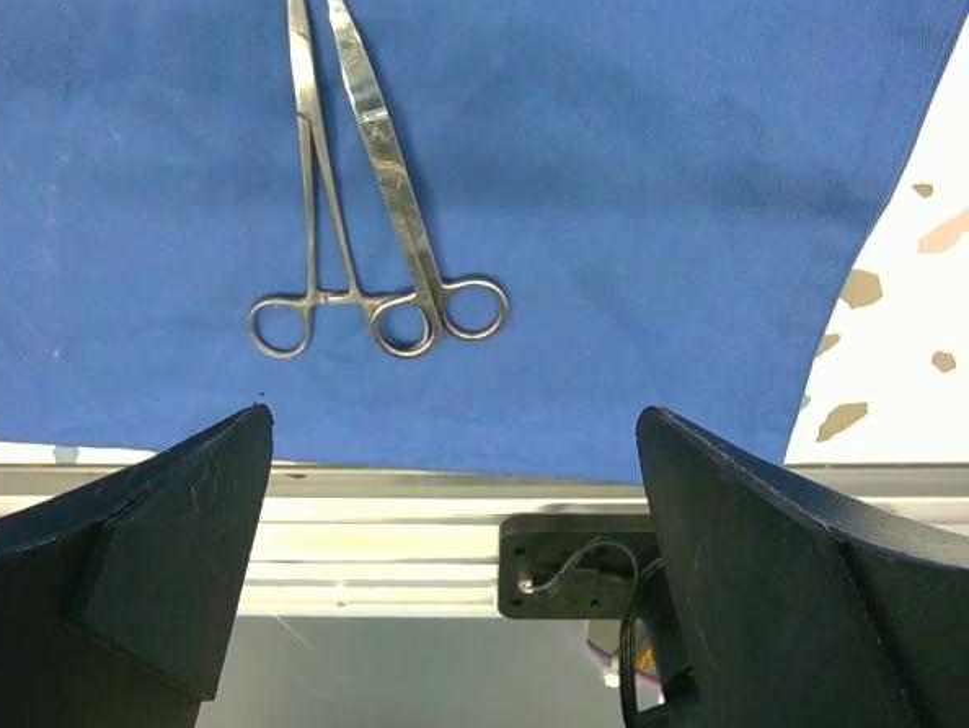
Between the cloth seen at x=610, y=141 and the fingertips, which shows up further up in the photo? the cloth seen at x=610, y=141
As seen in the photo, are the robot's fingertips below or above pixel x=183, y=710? above
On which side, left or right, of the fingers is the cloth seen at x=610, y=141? right
